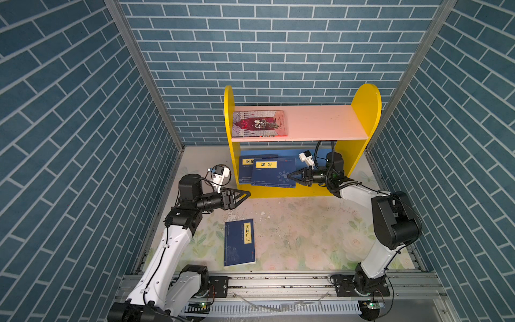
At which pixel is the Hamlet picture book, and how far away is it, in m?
(252, 123), 0.738 m
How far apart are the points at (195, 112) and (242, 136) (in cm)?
54.1
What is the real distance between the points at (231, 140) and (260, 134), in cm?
10.5
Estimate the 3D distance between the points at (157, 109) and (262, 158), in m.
0.624
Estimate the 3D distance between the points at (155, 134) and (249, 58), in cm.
60.8
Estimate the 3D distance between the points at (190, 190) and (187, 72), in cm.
64.2
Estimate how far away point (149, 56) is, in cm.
88.0
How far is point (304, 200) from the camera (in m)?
1.005
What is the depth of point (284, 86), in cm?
98.1
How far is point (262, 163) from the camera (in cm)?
87.3
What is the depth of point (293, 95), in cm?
102.2
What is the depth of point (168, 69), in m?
0.924
